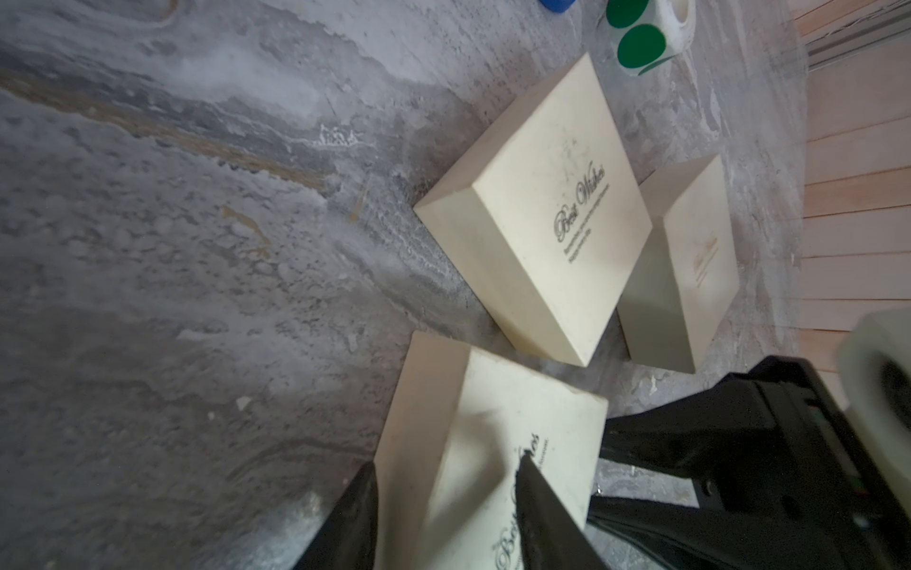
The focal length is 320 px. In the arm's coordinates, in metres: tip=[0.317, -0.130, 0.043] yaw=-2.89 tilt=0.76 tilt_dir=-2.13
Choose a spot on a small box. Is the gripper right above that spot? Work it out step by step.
Small box: at (476, 408)
Spot straight below the gripper: (447, 472)
Error right in the picture ≈ 0.002 m
Error up in the picture ≈ 0.020 m
Picture right, in the arm's axes = (cos(yaw), sin(yaw)) = (cos(-2.89), sin(-2.89)) = (-0.969, -0.249)
Picture up, in the arm's axes = (-sin(yaw), cos(yaw)) = (0.249, -0.969)
Move = error right × picture right + error up × picture up = 0.002 × (-0.969, -0.249) + 0.020 × (0.249, -0.969) = (0.003, -0.020) m
New position = tip + move = (0.317, -0.130) + (0.003, -0.020) = (0.320, -0.150) m
Length of the move = √(0.003² + (-0.020)²) = 0.02022 m
Lined up (within 0.02 m)? 0.02022 ≥ 0.02, so no
